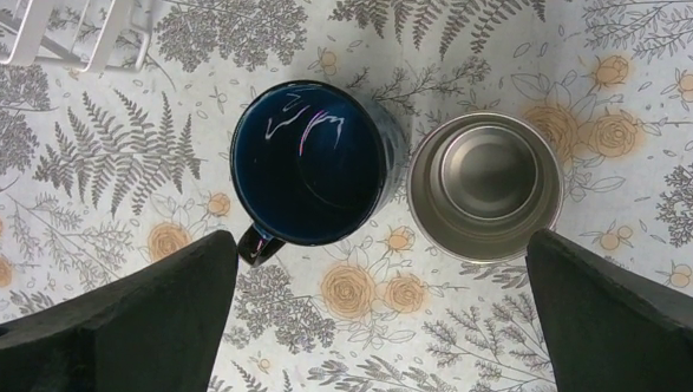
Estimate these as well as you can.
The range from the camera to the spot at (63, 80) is 42.0 cm.
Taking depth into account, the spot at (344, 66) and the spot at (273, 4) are 6.8 cm apart.
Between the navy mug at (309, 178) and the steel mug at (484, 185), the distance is 11.9 cm.
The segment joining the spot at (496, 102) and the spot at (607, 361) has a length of 25.1 cm.
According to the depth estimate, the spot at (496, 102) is 32.2 cm from the camera.
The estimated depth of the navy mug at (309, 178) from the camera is 35.7 cm.
